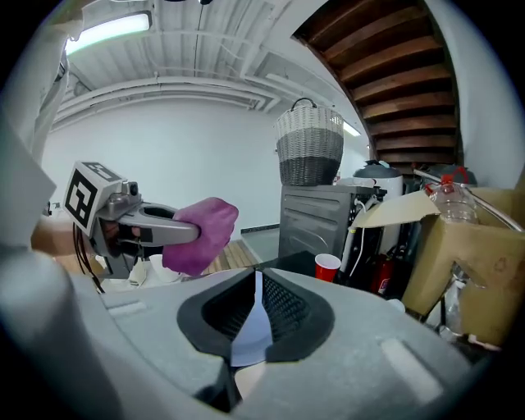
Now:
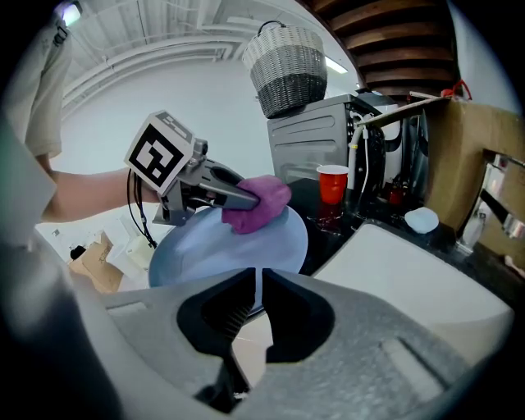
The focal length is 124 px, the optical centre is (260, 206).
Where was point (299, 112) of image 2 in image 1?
[311, 189]
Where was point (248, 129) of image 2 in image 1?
[263, 178]
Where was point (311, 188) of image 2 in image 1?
[308, 263]
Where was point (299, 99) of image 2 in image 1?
[313, 179]
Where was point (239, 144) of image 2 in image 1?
[251, 190]
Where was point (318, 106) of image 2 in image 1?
[328, 189]
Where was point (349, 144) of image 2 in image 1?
[348, 228]
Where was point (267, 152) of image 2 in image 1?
[275, 202]
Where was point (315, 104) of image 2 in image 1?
[325, 187]
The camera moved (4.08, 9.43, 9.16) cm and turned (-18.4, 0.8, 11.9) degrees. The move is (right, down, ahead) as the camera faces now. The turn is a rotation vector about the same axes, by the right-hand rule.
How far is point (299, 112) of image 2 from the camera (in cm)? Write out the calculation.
In image 1: (311, 189)
Lens distortion: too large to triangulate
Depth: about 48.0 cm
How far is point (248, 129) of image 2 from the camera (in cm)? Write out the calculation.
In image 1: (263, 178)
Lens distortion: too large to triangulate
Depth: about 183.7 cm
